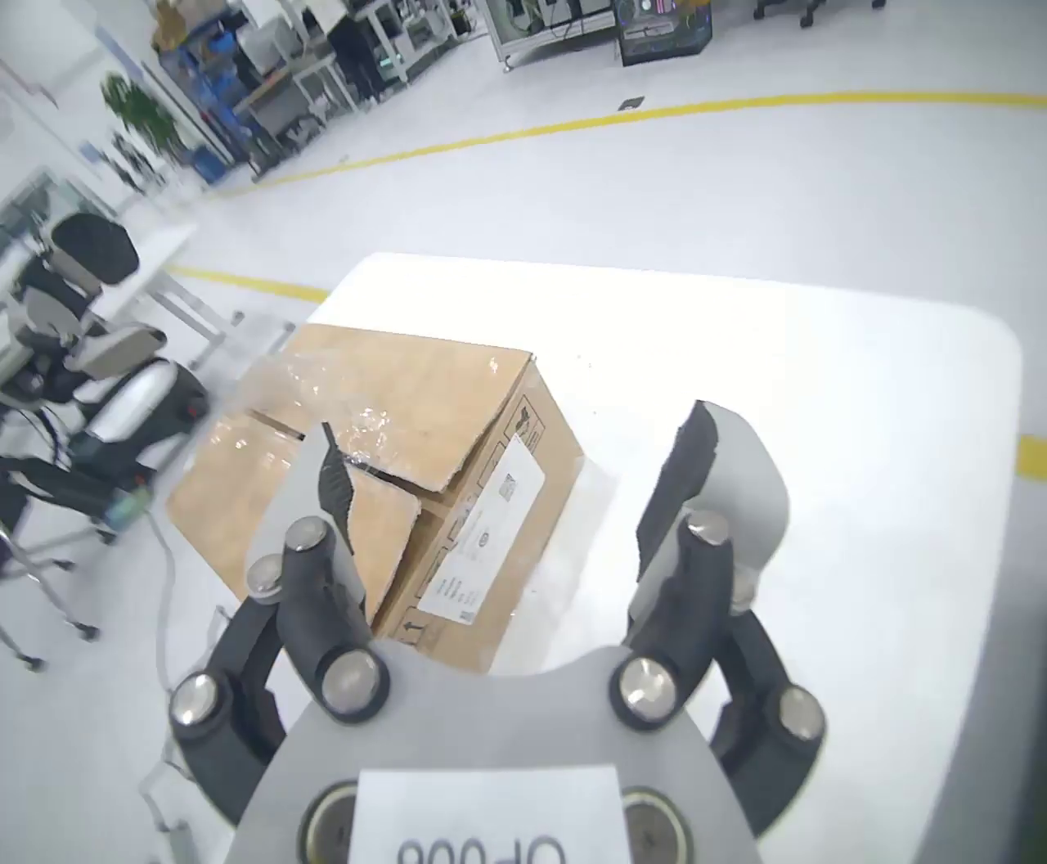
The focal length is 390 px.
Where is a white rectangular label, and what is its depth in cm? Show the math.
Location: (482, 531)
Opposite edges: (443, 617), (533, 457)
Span in the image = sqrt((533 - 443)^2 + (617 - 457)^2) = 184 px
Physical span: about 13.2 cm
Depth = focal length * physical span / span in the image = 390 * 13.2 / 184 = 28.0 cm
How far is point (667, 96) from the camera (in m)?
1.863
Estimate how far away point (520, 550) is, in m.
0.335
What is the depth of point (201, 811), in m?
0.961
